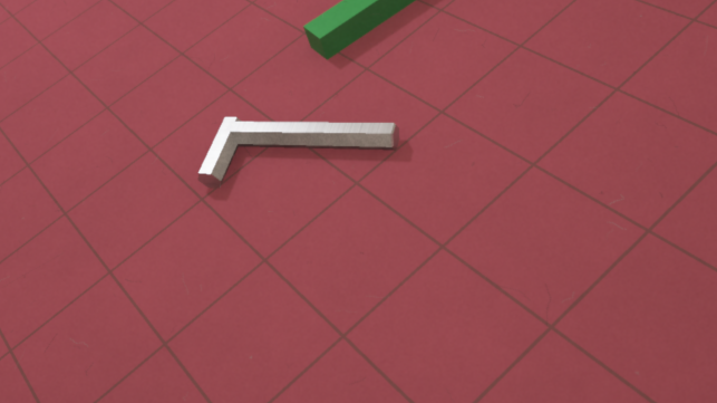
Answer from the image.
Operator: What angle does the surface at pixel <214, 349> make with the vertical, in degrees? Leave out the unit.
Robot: 90
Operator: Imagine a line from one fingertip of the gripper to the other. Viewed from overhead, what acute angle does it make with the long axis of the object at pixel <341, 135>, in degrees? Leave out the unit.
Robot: 16
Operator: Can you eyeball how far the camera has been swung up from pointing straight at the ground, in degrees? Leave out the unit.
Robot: 41
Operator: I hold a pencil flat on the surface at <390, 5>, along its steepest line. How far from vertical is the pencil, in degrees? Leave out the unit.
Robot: 0
